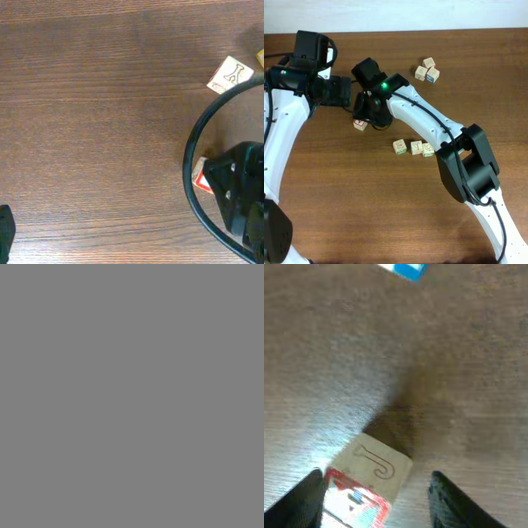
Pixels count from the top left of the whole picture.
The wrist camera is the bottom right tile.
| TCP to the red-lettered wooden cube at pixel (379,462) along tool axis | 11 millimetres |
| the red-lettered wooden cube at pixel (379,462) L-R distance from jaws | Right 2 millimetres |
